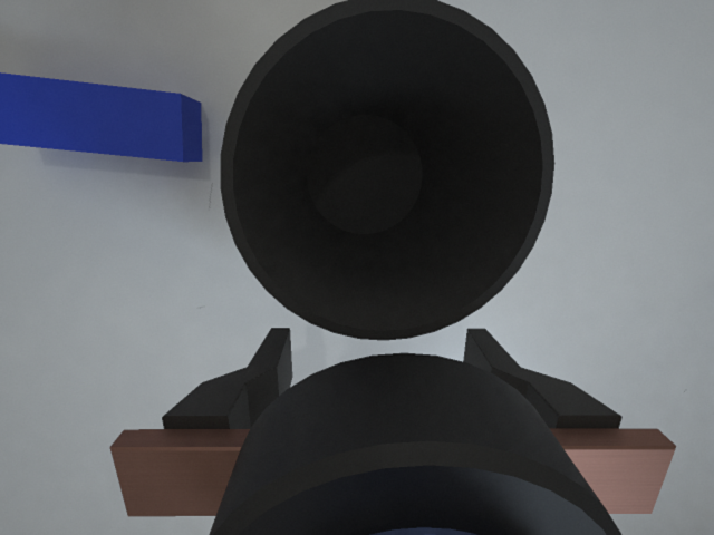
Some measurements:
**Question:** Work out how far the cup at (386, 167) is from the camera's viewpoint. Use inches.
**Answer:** Depth: 6.2 inches.

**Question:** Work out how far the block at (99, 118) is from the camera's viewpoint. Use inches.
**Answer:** Depth: 5.1 inches.

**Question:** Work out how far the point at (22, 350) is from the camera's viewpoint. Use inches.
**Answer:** Depth: 6.9 inches.

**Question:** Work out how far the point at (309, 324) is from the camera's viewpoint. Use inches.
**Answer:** Depth: 7.1 inches.

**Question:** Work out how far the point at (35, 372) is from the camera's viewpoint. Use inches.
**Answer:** Depth: 7.0 inches.

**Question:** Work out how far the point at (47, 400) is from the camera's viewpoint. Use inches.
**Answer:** Depth: 7.2 inches.

